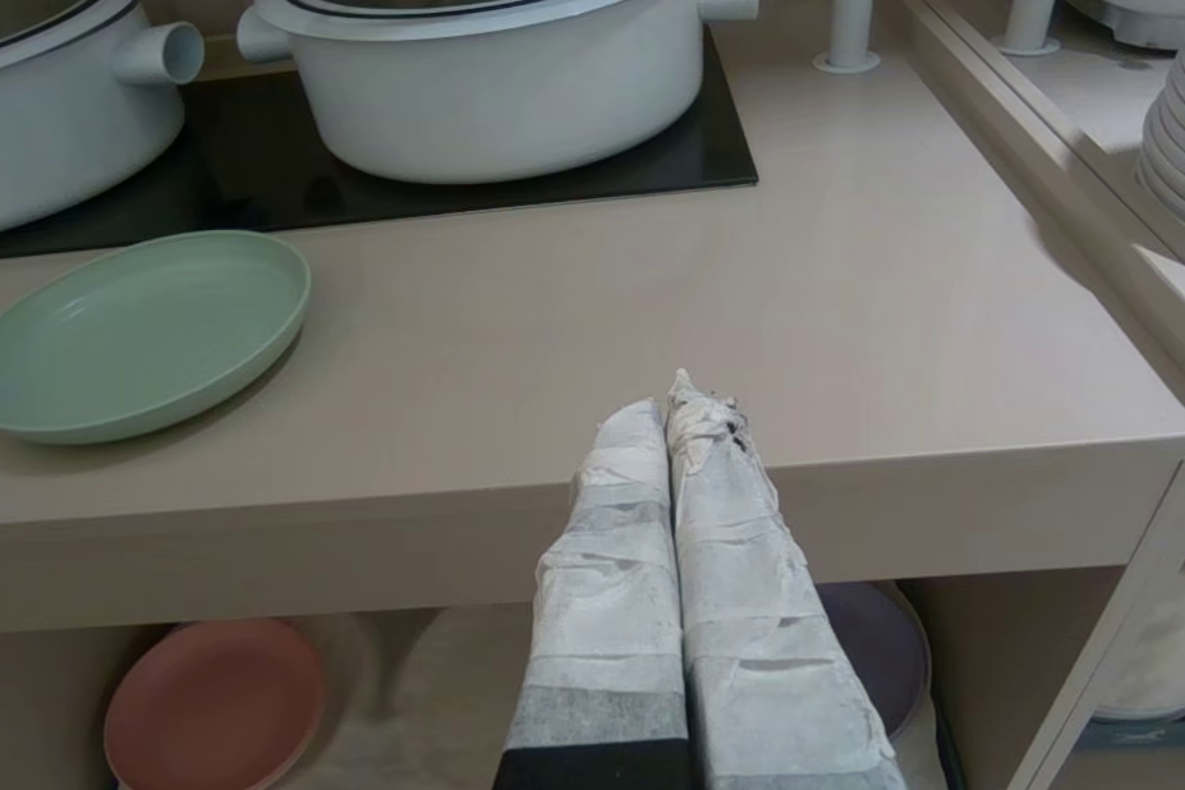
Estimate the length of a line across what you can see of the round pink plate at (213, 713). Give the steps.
True span ≈ 19.7 cm
Opposite edges: (105, 720), (325, 707)
Apparent span = √((325 − 105)² + (720 − 707)²) = 220 px
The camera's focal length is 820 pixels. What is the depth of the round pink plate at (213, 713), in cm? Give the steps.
Distance from the camera = focal length × true span / apparent span = 820 × 19.7 / 220 = 73.4 cm
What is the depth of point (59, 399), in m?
0.433
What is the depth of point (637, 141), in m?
0.567
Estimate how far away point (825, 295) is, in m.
0.431
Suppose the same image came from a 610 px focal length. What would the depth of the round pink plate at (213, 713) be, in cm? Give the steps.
Distance from the camera = focal length × true span / apparent span = 610 × 19.7 / 220 = 54.6 cm
